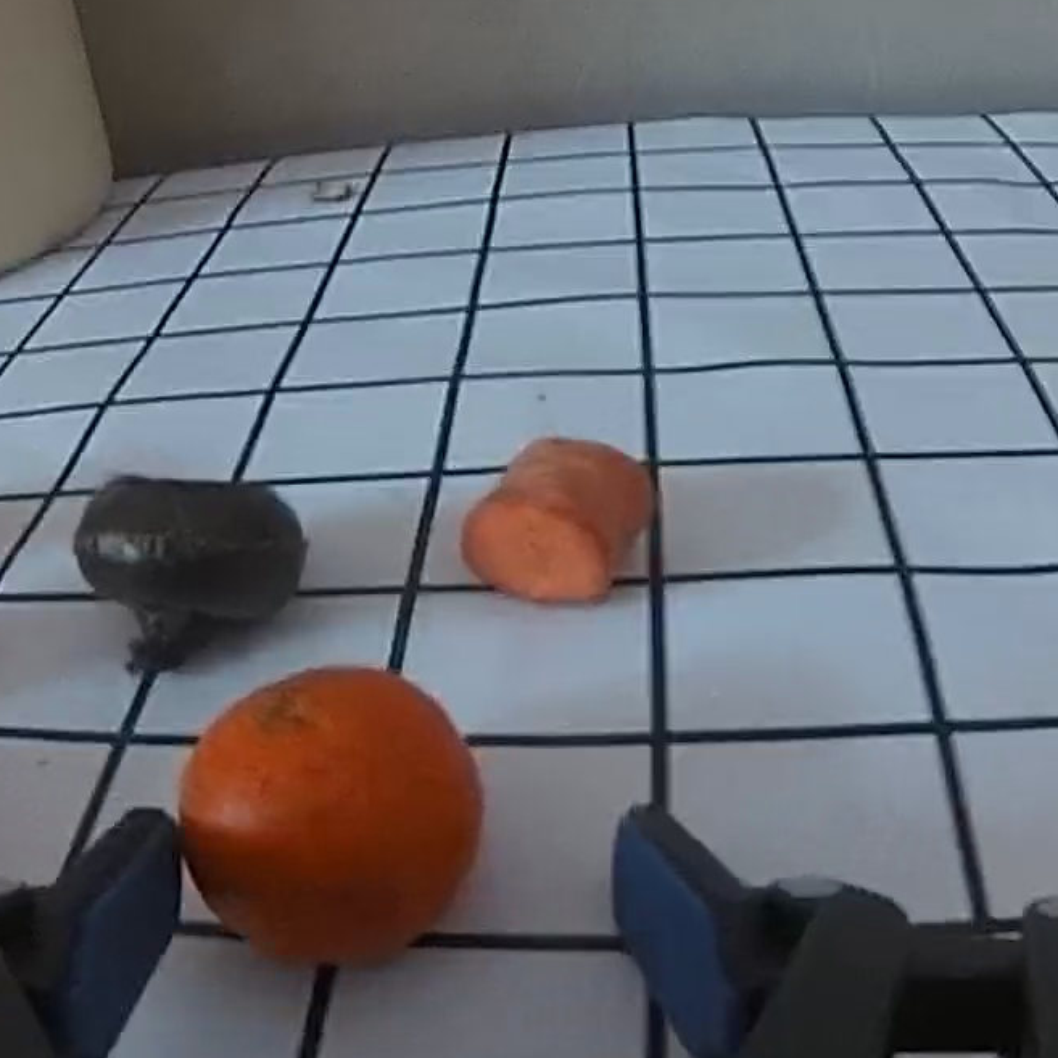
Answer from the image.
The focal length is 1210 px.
> Is the small orange fruit at (335, 794) narrower than 6 cm or not?
yes
> Camera stays still; the small orange fruit at (335, 794) moves. Right or left to be horizontally centred?
right
